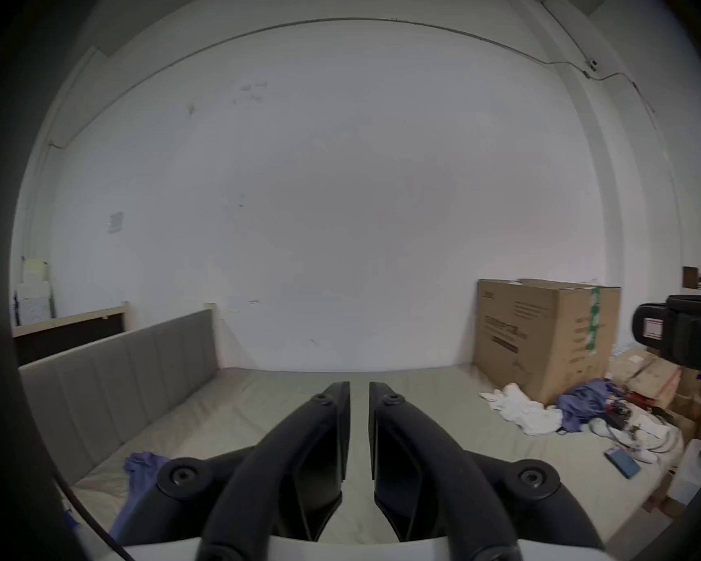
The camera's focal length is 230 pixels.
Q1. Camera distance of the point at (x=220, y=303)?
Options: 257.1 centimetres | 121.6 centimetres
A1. 121.6 centimetres

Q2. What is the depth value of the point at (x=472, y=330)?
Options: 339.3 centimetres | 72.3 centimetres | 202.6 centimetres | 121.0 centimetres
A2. 121.0 centimetres

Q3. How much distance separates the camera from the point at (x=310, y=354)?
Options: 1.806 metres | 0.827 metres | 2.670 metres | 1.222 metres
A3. 1.222 metres

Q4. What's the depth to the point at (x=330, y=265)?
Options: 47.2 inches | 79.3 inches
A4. 47.2 inches

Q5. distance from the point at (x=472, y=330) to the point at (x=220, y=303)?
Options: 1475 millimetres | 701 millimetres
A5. 1475 millimetres

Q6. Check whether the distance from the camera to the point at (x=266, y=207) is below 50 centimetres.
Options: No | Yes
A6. No

